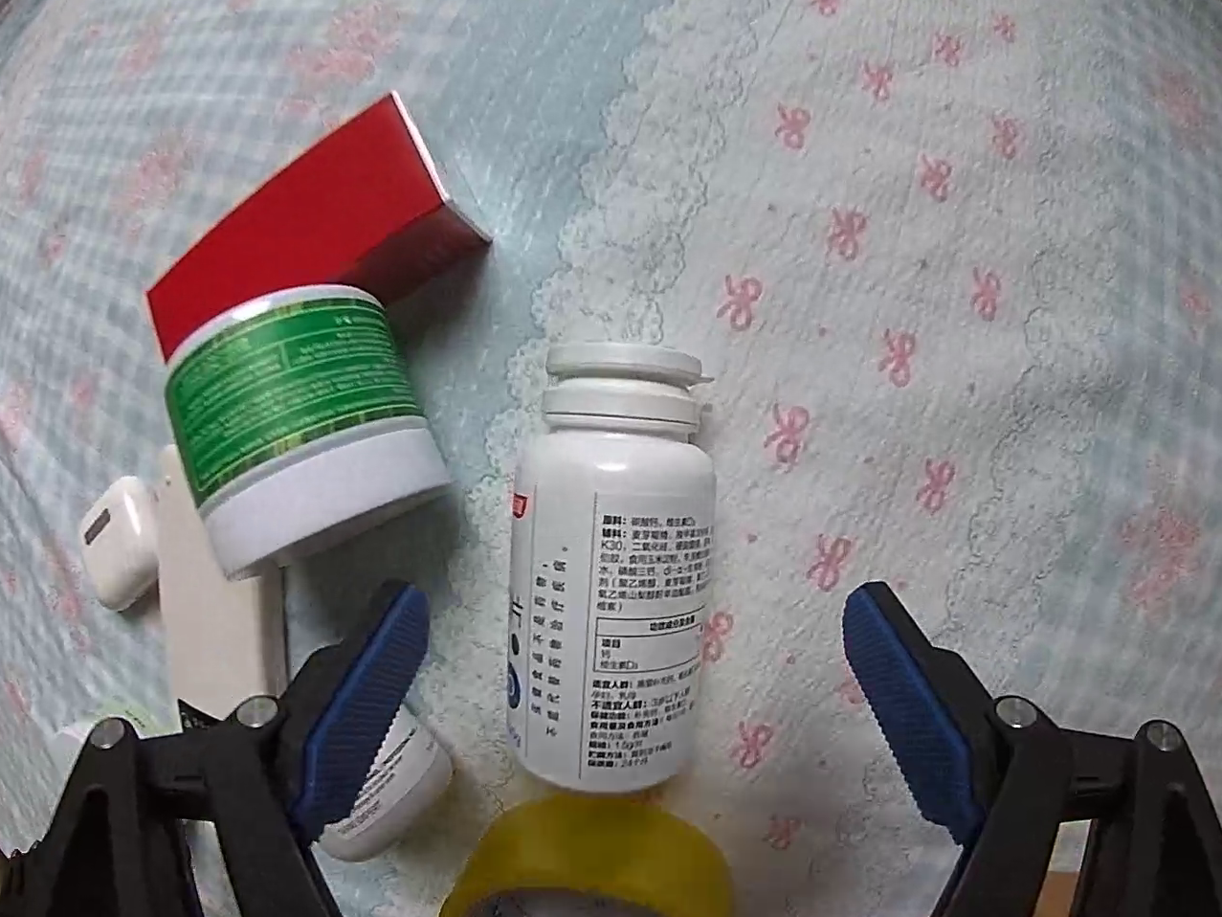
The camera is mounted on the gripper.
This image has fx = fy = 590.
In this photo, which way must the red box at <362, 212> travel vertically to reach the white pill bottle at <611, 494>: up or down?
down
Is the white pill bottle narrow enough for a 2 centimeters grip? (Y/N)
N
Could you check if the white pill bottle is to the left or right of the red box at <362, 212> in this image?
right
